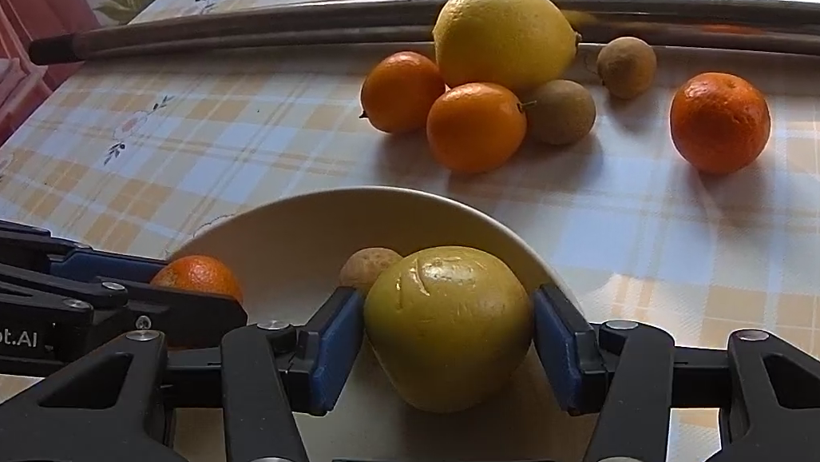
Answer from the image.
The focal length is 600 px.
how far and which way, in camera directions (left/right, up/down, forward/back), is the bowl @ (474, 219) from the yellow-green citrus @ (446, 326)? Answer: right: 0.01m, then up: 0.02m, then forward: 0.07m
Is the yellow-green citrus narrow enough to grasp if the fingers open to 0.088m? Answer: yes
